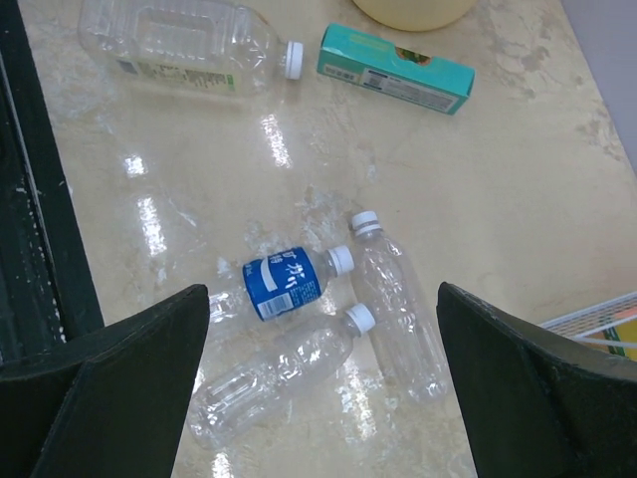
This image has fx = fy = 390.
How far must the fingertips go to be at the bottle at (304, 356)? That's about 264 mm.
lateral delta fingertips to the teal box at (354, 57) 34 mm right.
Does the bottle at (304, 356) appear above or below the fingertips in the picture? The bottle at (304, 356) appears below the fingertips in the picture.
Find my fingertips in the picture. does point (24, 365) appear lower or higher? Point (24, 365) is lower in the picture.
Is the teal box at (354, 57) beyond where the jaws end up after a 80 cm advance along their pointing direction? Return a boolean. false
